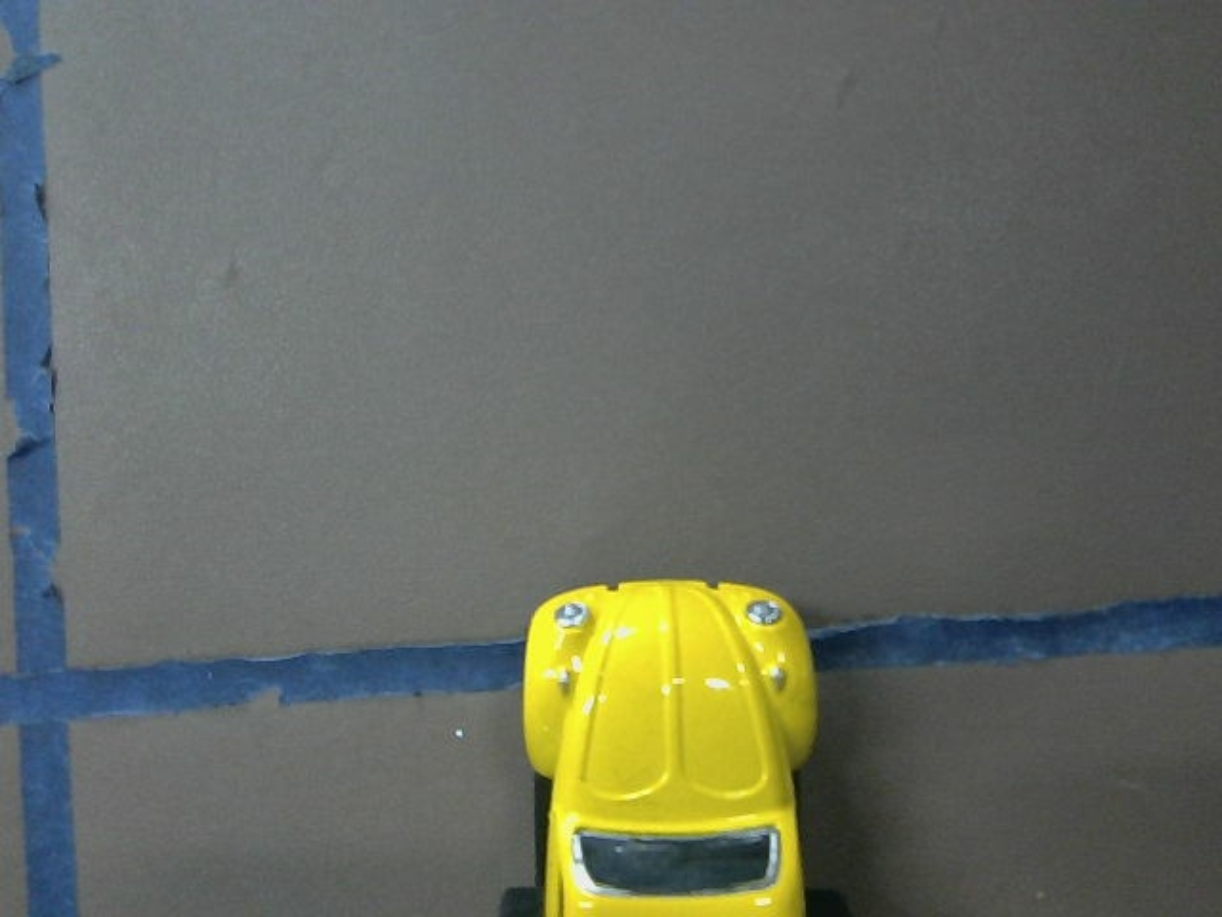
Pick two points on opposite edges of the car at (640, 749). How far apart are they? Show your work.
Actual size ~ 4.5 cm
Endpoints: (525, 744), (806, 757)
Apparent size = sqrt((806 - 525)**2 + (757 - 744)**2) = 281 px
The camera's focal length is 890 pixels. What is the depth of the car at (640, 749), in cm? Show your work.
Depth = focal length * actual size / apparent size = 890 * 4.5 / 281 = 14.3 cm
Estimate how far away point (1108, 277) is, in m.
0.17
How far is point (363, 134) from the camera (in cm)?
17.5
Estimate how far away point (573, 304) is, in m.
0.17
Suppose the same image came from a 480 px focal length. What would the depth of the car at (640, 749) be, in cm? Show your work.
Depth = focal length * actual size / apparent size = 480 * 4.5 / 281 = 7.7 cm
